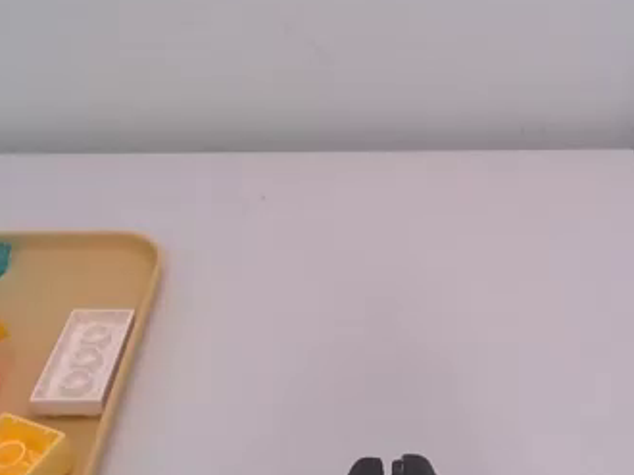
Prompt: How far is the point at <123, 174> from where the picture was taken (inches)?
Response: 21.6

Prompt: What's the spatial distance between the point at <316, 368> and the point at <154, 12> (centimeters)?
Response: 30.6

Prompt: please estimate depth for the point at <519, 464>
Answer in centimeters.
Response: 32.2

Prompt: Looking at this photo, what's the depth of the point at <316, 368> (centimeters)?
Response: 37.7

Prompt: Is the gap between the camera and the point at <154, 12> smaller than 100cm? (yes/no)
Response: yes

